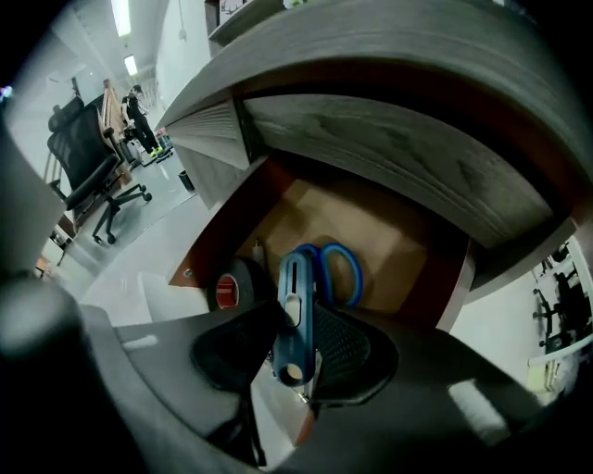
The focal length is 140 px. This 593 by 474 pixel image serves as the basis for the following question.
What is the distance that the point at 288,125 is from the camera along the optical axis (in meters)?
0.09

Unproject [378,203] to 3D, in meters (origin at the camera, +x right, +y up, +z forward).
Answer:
(0.087, 0.029, 0.133)

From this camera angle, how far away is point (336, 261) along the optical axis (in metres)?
0.12

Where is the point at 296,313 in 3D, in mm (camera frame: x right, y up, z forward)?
(0, -64, 99)

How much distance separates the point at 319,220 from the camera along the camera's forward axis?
145 millimetres

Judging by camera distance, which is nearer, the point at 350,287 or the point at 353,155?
the point at 353,155

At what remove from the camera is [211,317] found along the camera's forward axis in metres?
0.06

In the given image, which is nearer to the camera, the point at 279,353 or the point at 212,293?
the point at 279,353

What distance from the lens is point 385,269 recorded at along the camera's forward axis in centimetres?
11.0

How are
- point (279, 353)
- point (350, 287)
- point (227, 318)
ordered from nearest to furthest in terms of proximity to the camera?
point (227, 318) → point (279, 353) → point (350, 287)

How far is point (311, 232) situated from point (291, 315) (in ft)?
0.26

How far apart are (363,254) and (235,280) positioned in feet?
0.44

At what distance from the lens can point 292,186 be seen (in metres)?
0.17

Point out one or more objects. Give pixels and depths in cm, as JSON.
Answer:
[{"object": "blue utility knife", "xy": [295, 306], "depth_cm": 10.1}, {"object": "black tape roll", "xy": [233, 290], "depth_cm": 15.0}, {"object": "wooden drawer", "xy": [371, 218], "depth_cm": 13.0}, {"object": "thin pen", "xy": [258, 251], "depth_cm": 14.8}]

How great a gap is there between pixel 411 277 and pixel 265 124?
18.3cm

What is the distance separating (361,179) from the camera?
149mm

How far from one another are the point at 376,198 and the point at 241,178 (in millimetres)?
140

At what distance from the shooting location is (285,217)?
0.518 ft
